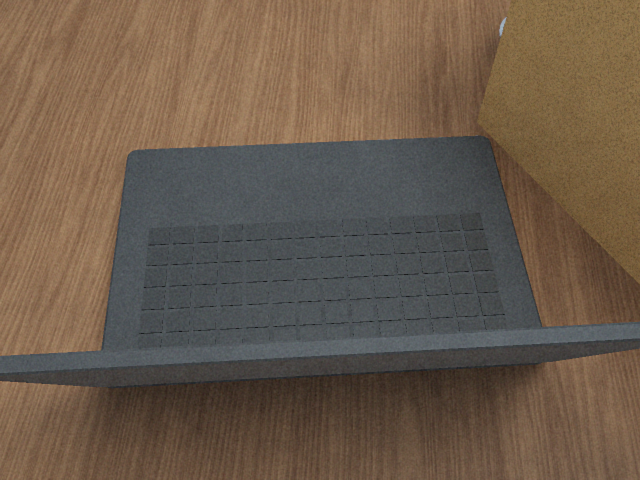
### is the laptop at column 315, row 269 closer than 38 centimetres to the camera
no

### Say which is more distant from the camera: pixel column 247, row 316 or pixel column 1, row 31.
pixel column 1, row 31

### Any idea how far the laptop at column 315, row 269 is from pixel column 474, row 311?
12.1 centimetres

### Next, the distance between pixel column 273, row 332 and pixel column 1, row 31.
45.2 centimetres

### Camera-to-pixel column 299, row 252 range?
51.3 centimetres

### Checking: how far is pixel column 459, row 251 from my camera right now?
51.6 centimetres

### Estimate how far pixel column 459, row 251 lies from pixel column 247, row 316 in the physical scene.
17.0 centimetres

